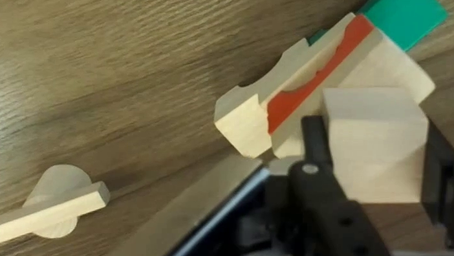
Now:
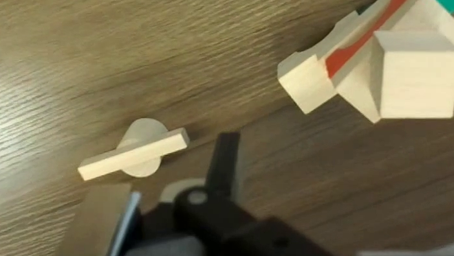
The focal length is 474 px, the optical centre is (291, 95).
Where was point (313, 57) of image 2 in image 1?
[254, 98]
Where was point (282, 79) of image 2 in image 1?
[219, 122]
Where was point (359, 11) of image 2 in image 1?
[309, 41]
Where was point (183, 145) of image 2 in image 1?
[102, 204]
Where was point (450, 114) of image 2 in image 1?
[413, 197]
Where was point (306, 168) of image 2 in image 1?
hidden
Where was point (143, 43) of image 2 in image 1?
[52, 79]
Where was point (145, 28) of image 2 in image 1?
[54, 62]
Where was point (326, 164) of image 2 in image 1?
hidden
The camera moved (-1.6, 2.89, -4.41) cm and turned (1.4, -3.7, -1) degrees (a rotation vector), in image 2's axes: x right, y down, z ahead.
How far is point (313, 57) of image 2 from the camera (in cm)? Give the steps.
Match in image 1: (254, 98)
Lens distortion: small
Without the rotation = (254, 98) rotated by (-1.4, 3.7, 1) degrees = (285, 109)
Shift in y = 109 - 57 = 52 px
Pixels from centre = 109 - 95 = 14 px
Depth = (focal length · move down - pixels from centre · move ahead) / shift = (474 · 2.89 - 14 · (-4.41)) / 52 = (1369.86 - (-61.74)) / 52 = 1431.6 / 52 = 27.5 cm
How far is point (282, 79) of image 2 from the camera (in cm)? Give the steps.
Match in image 1: (219, 122)
Lens distortion: small
Without the rotation = (219, 122) rotated by (-1.4, 3.7, 1) degrees = (249, 132)
Shift in y = 132 - 79 = 53 px
Pixels from centre = 132 - 95 = 37 px
Depth = (focal length · move down - pixels from centre · move ahead) / shift = (474 · 2.89 - 37 · (-4.41)) / 53 = (1369.86 - (-163.17)) / 53 = 1533.03 / 53 = 28.9 cm
